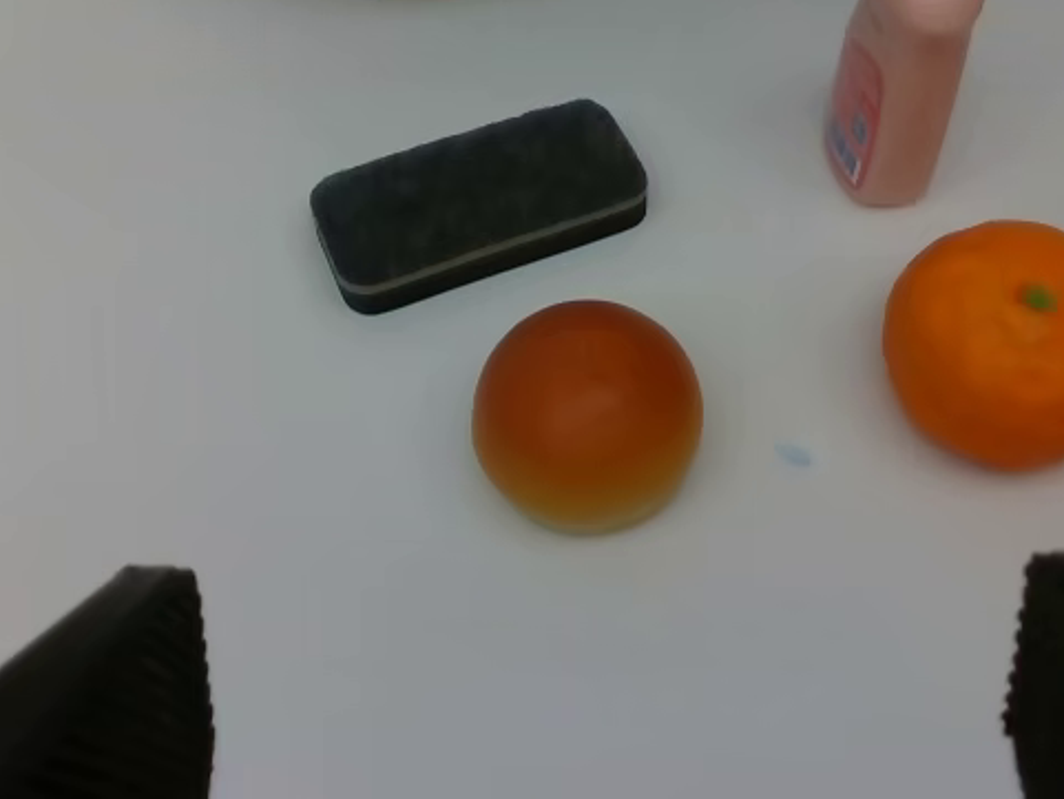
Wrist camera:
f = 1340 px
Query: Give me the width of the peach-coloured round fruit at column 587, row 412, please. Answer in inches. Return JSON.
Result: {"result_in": 2.4}
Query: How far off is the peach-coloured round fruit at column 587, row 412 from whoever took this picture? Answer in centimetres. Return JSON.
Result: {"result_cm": 33.8}
